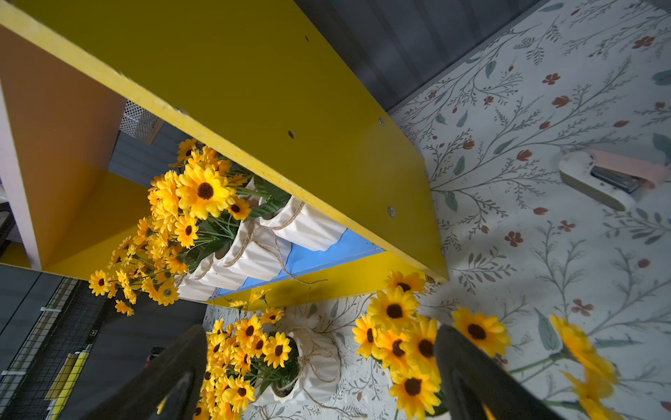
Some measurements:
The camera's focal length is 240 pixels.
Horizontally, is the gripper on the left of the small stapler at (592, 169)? yes
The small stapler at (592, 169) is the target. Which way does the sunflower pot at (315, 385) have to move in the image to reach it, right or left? right
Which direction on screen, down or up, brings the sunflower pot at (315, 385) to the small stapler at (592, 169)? up
